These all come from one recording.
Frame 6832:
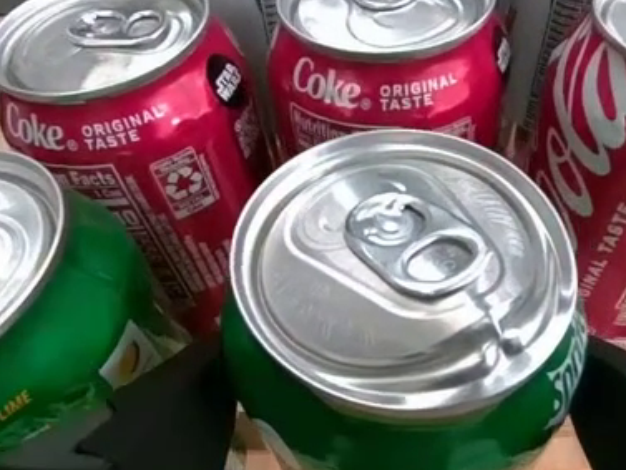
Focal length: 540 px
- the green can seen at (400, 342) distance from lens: 7.5 cm
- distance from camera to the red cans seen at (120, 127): 12.8 cm
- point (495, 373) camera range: 7.2 cm
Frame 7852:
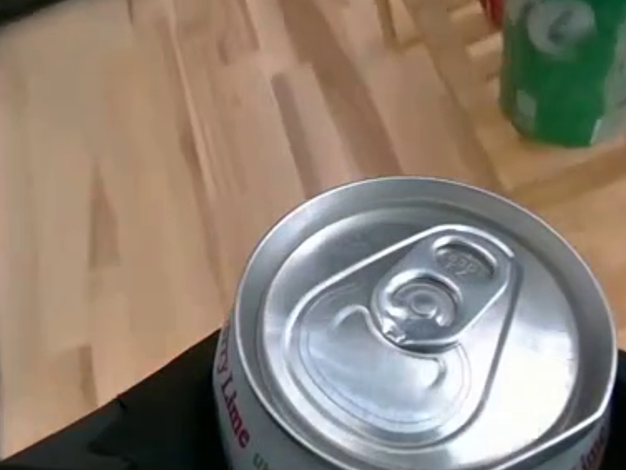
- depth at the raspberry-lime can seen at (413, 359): 7.5 cm
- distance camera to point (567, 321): 7.8 cm
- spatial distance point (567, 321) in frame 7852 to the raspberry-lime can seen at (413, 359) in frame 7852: 2.5 cm
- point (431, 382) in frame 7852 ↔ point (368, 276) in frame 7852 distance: 2.0 cm
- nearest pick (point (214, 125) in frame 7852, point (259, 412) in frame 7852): Point (259, 412) in frame 7852
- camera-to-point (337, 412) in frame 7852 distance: 7.0 cm
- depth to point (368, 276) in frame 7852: 8.4 cm
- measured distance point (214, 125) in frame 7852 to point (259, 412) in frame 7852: 50.0 cm
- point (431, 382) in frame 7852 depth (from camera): 7.2 cm
